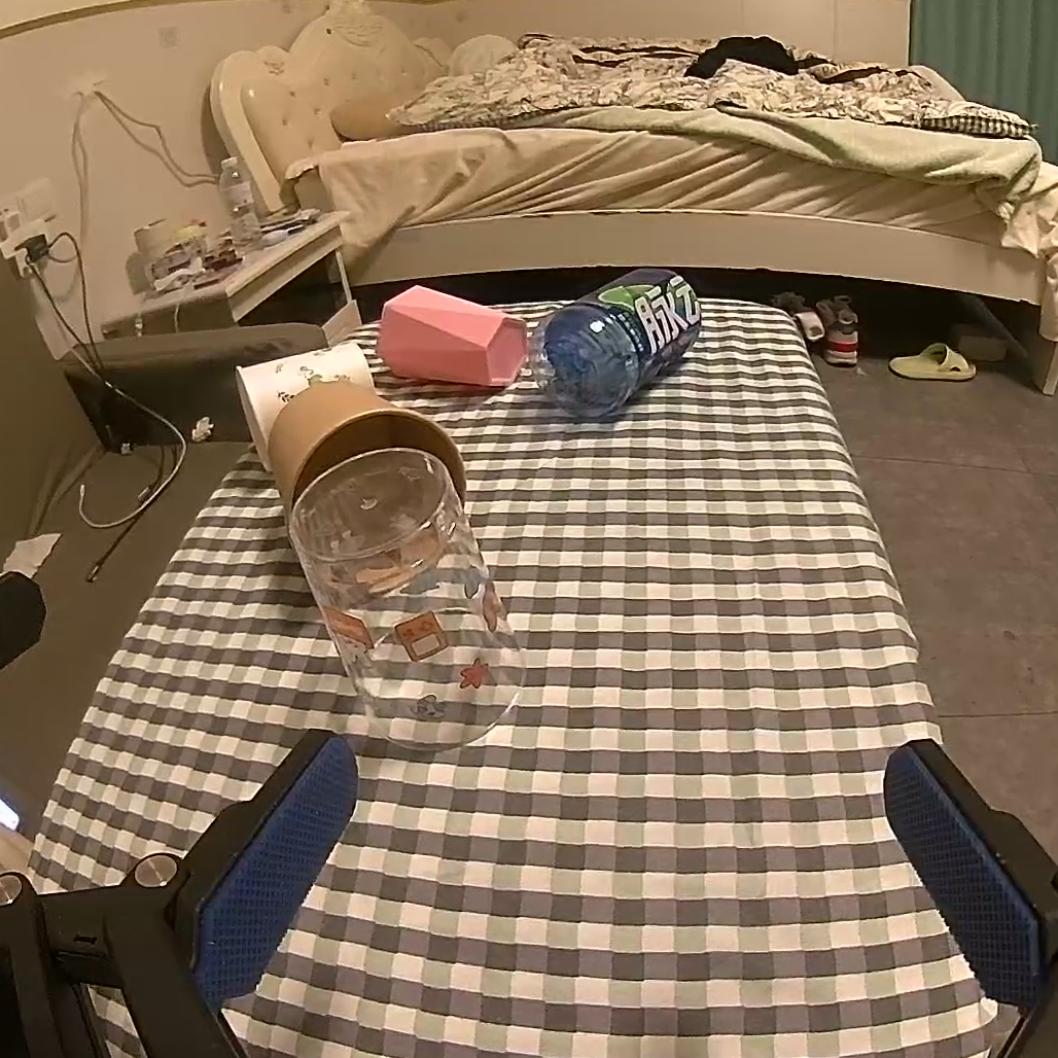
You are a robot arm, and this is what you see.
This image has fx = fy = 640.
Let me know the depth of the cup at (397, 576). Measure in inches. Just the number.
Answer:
7.5
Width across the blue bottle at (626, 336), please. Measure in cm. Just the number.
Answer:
6.5
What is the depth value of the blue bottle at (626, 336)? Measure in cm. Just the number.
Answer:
35.8
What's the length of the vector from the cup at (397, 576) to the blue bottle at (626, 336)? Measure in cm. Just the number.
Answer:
22.8
